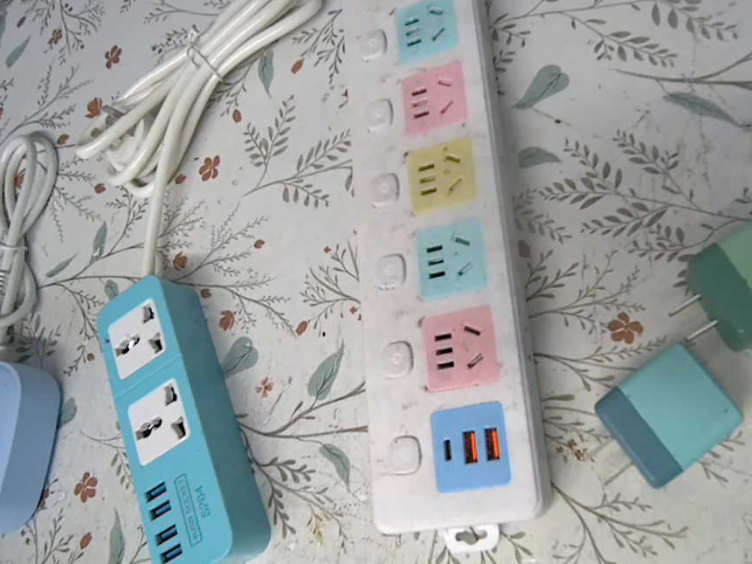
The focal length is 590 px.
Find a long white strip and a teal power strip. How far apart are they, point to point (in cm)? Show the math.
Long white strip: pixel (448, 230), depth ≈ 28.5 cm
Teal power strip: pixel (182, 429), depth ≈ 31.3 cm
Offset across the image ≈ 17.0 cm
Depth offset = 31.3 - 28.5 = 2.8 cm
Straight-line distance = √(offset across the image² + depth offset²) = √(17.0² + 2.8²) = 17.2 cm
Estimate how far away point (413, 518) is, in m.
0.26
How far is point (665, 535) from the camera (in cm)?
25.4
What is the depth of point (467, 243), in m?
0.28
